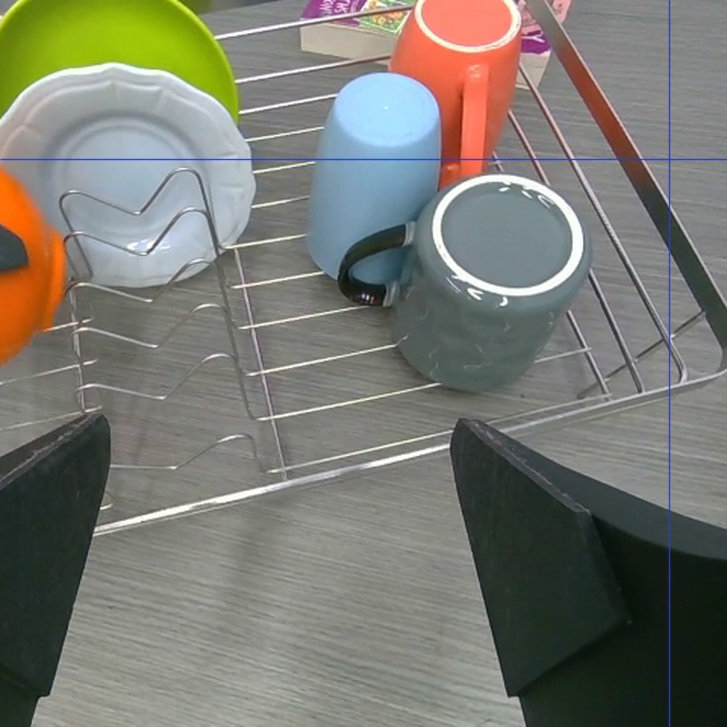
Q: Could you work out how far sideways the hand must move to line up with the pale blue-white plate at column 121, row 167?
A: 92mm left
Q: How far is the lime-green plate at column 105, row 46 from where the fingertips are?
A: 298mm
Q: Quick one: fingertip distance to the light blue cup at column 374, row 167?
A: 188mm
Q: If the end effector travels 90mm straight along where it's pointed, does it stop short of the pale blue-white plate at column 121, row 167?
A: Yep
